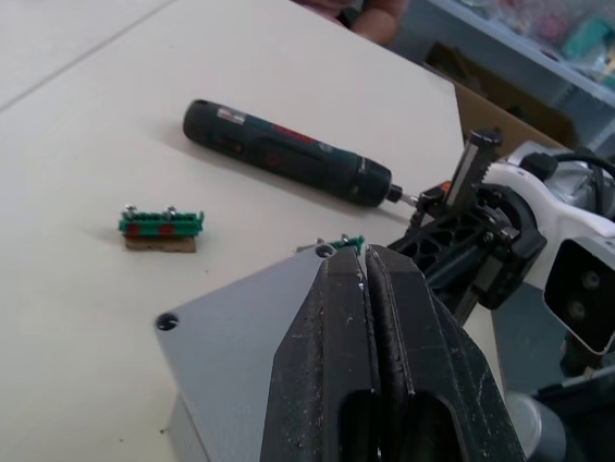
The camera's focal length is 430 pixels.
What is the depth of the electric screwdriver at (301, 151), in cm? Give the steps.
Actual span ≈ 3.5 cm
Edge pixels: (291, 178), (307, 136)
Span in the image = √((307 − 291)² + (178 − 136)²) = 45 px
Distance from the camera = focal length × actual span ÷ span in the image = 430 × 3.5 ÷ 45 = 33.4 cm
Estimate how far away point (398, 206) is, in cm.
38.9
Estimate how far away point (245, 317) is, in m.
0.153
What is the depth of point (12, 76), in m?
0.300
